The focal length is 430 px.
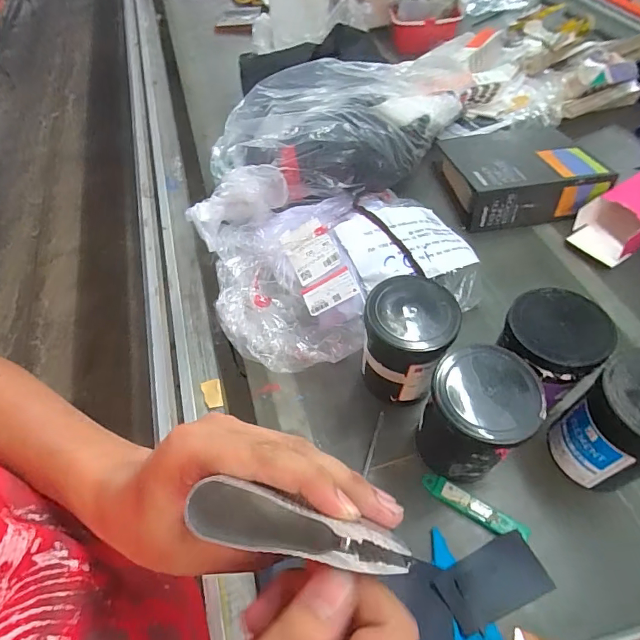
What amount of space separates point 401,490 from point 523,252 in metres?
0.449

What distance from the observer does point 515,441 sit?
1.389ft

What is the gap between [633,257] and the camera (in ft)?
2.405

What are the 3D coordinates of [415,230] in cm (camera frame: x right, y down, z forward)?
(14.8, -14.2, 67.4)

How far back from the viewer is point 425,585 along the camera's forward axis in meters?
0.485

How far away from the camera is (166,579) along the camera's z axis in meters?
0.322

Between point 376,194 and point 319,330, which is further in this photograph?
point 376,194

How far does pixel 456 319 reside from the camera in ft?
1.640

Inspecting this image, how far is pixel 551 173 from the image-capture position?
0.729 m

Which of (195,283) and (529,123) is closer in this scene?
(195,283)

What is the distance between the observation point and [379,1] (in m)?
1.054

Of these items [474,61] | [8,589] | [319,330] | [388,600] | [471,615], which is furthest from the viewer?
[474,61]

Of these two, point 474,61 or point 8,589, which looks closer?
point 8,589

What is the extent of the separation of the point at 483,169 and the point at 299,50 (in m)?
0.521

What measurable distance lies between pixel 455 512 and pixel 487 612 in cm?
9.8

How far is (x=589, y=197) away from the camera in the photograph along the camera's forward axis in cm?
74.7

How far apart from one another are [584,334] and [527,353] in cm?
6.3

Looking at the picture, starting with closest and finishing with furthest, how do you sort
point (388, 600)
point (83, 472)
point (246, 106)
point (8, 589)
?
1. point (388, 600)
2. point (8, 589)
3. point (83, 472)
4. point (246, 106)

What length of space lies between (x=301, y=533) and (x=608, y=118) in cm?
112.4

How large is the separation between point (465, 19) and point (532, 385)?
3.774 ft

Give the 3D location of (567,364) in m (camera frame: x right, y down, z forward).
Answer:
(0.262, 0.046, 0.466)

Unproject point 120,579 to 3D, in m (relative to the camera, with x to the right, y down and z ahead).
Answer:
(-0.127, 0.164, 0.280)

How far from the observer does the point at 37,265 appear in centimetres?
173.2
